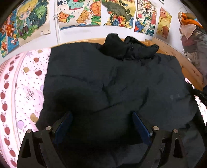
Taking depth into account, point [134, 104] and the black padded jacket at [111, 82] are 5.7 cm apart.
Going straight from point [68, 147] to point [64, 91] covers 8.6 cm.
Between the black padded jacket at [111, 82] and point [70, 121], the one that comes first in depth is point [70, 121].
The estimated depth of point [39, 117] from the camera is 9.0 cm.
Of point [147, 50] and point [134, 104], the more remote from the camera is point [147, 50].
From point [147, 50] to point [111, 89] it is 22.5 cm.
